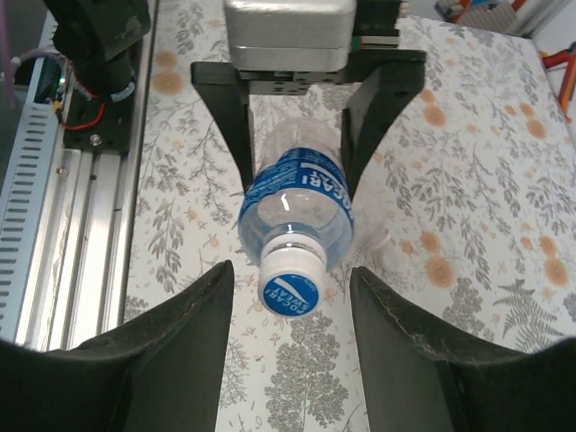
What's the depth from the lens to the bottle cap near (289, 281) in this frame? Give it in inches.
6.5 inches
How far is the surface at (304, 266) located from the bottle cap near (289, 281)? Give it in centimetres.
0.9 centimetres
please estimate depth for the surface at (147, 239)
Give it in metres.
0.437 metres
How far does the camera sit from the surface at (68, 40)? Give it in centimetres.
39.2 centimetres
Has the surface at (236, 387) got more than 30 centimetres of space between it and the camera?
yes
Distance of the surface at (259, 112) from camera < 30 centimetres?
no
